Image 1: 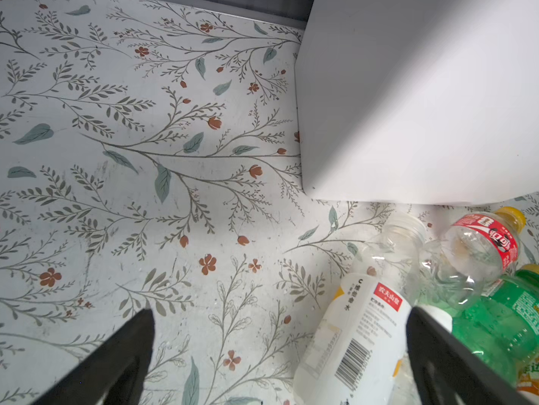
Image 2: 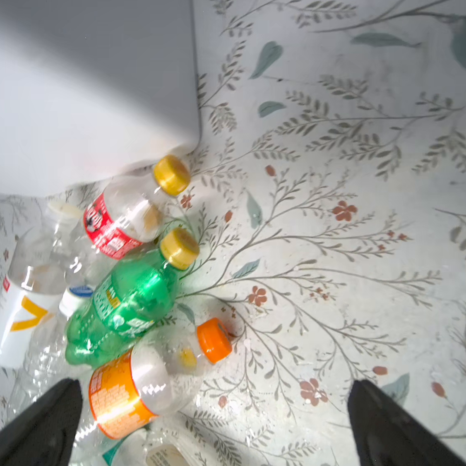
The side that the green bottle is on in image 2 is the left.
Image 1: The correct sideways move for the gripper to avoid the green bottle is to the left.
